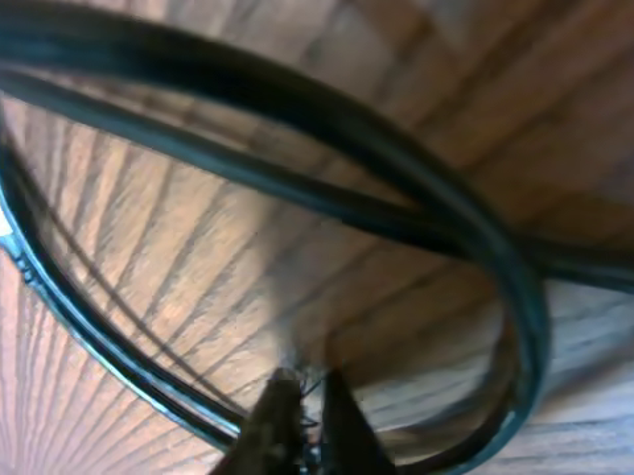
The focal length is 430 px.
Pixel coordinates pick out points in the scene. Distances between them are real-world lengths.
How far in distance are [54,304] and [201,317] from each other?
0.052 m

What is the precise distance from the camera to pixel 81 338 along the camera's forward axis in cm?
12.8

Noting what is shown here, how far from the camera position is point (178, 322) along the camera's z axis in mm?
110

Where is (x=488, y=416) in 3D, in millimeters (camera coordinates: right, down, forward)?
(32, 34, 80)

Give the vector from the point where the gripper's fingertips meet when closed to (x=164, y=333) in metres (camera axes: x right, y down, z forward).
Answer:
(-0.041, -0.008, 0.021)

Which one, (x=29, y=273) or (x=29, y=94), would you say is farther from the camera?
(x=29, y=273)

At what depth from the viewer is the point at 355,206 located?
0.217 ft

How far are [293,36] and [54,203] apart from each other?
0.080m

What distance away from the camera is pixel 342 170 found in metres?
0.064

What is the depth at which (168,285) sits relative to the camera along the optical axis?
102mm

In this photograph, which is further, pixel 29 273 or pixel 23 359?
pixel 23 359

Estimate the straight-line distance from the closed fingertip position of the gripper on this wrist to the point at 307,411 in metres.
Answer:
0.014

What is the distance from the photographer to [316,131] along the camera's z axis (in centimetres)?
6.1

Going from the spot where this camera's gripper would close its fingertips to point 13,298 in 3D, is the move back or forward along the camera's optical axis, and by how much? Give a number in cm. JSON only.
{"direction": "forward", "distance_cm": 5.4}

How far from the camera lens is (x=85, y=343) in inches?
5.10

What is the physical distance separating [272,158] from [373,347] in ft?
0.135

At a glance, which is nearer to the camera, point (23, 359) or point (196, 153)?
point (196, 153)

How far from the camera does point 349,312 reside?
0.265ft

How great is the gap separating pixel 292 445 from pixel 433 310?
3.1 centimetres

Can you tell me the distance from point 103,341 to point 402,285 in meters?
0.100

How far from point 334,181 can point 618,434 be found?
0.062 metres

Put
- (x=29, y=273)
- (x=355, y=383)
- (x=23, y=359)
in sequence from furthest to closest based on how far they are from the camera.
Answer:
(x=23, y=359)
(x=29, y=273)
(x=355, y=383)

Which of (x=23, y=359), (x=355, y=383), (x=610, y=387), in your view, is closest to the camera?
(x=610, y=387)

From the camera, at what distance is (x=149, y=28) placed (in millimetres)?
60

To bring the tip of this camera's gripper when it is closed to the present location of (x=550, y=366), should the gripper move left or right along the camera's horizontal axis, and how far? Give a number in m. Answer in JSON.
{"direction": "right", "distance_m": 0.037}

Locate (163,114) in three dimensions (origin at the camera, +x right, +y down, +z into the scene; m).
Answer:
(-0.026, -0.021, 0.073)

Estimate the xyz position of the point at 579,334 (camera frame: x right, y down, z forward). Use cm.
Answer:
(3.9, 1.4, 6.3)
